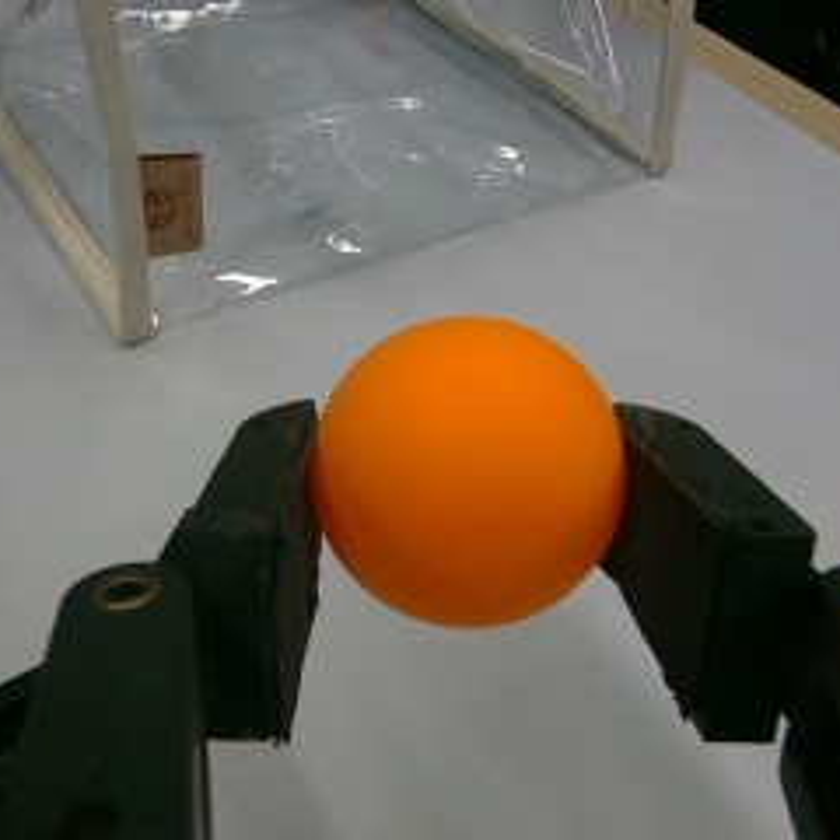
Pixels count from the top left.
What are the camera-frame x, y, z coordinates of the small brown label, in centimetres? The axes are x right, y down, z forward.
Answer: (-6.3, -6.8, 20.7)
